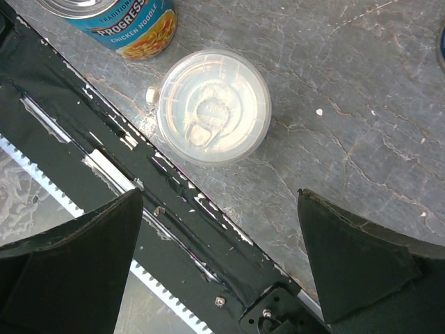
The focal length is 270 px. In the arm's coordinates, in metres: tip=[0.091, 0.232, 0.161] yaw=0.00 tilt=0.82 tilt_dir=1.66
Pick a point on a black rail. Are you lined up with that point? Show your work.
Black rail: at (139, 181)
Going straight down, the gripper lands at: (232, 172)
Offset right in the picture ≈ -0.105 m
Offset up in the picture ≈ -0.011 m
Picture right, in the arm's axes = (cos(yaw), sin(yaw)) = (cos(0.00), sin(0.00)) = (1.000, 0.000)
Picture up, in the arm's axes = (-sin(yaw), cos(yaw)) = (0.000, 1.000)
Move = offset right × picture right + offset up × picture up = -0.105 × (1.000, 0.000) + (-0.011) × (0.000, 1.000) = (-0.105, -0.011) m
Goal = tip + move = (0.091, 0.232) + (-0.105, -0.011) = (-0.014, 0.221) m
Distance to move = √((-0.105)² + (-0.011)²) = 0.106 m
Lined up (within 0.02 m)? 0.106 ≥ 0.02, so no
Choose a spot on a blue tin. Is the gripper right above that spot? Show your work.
Blue tin: at (121, 24)
Going straight down, the gripper lands at: (232, 172)
Offset right in the picture ≈ -0.081 m
Offset up in the picture ≈ 0.122 m
Picture right, in the arm's axes = (cos(yaw), sin(yaw)) = (cos(0.00), sin(0.00)) = (1.000, 0.000)
Picture up, in the arm's axes = (-sin(yaw), cos(yaw)) = (0.000, 1.000)
Move = offset right × picture right + offset up × picture up = -0.081 × (1.000, 0.000) + 0.122 × (0.000, 1.000) = (-0.081, 0.122) m
Goal = tip + move = (0.091, 0.232) + (-0.081, 0.122) = (0.010, 0.354) m
Distance to move = √((-0.081)² + 0.122²) = 0.146 m
Lined up (within 0.02 m)? 0.146 ≥ 0.02, so no
